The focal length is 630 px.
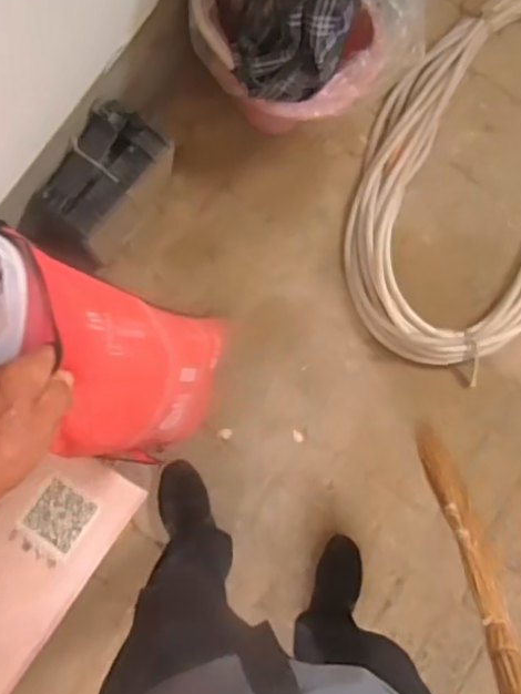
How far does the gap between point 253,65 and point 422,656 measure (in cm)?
125.6

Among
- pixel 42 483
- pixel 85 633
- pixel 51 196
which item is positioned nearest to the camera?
pixel 42 483

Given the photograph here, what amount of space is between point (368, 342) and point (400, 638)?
64.1 centimetres

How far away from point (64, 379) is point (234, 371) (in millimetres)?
898

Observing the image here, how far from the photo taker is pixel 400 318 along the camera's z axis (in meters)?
1.379

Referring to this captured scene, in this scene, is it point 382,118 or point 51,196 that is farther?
point 382,118

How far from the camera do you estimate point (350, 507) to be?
1.392 m

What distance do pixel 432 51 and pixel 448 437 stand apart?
2.955 ft

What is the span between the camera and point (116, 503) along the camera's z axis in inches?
42.65

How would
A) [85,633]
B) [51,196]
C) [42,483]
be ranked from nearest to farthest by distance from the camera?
[42,483] → [51,196] → [85,633]

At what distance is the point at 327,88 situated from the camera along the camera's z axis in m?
1.227

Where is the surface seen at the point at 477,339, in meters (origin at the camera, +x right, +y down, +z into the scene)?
(0.488, -0.018, 1.398)

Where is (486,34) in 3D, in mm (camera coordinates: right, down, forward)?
(545, -754, 1467)

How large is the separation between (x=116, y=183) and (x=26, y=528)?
628 mm

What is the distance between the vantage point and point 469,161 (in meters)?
1.437

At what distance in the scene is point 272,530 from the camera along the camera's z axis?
1.379 meters

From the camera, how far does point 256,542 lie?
137.4 centimetres

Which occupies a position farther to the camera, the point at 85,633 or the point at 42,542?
the point at 85,633

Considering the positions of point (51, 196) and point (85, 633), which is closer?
point (51, 196)

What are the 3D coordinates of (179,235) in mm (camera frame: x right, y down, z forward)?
(-179, -248, 1382)

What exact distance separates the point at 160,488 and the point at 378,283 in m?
0.646

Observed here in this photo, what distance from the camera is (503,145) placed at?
4.959 ft

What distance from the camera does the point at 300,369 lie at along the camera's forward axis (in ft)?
4.638
